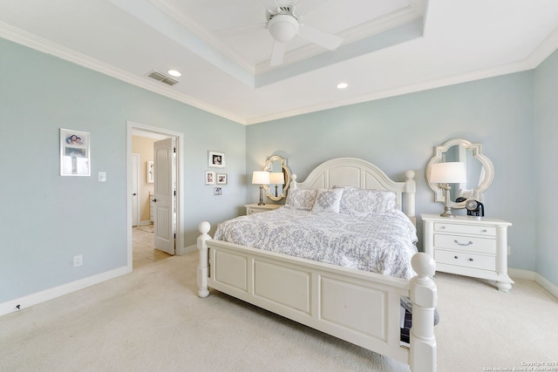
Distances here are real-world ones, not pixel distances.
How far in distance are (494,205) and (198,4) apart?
13.8 feet

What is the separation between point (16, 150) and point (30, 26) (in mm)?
1191

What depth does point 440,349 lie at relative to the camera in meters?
1.56

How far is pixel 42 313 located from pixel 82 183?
4.44ft

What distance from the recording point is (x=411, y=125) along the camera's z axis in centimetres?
326

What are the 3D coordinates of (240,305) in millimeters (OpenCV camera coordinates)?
(-396, 1221, 2166)

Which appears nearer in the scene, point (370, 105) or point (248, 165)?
point (370, 105)

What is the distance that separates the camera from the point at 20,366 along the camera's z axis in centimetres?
144

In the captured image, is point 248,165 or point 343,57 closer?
point 343,57

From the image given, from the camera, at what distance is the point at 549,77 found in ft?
7.60

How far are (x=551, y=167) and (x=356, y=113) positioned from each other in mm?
2389

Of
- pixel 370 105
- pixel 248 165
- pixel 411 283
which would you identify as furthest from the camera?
pixel 248 165

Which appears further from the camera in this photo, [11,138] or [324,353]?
[11,138]

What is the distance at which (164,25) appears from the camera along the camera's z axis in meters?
2.11

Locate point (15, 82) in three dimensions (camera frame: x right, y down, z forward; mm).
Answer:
(-2603, -1024, 2092)

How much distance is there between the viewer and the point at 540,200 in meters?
2.51

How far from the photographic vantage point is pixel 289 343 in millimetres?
1638

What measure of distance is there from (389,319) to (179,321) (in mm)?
1726

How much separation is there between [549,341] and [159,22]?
14.1 feet

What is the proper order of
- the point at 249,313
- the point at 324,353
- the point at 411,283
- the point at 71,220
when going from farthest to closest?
the point at 71,220 > the point at 249,313 > the point at 324,353 > the point at 411,283

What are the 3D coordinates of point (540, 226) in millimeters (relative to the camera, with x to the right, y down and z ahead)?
(3097, 484, 2506)

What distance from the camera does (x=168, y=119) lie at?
3426mm

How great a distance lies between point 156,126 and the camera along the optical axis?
326 centimetres
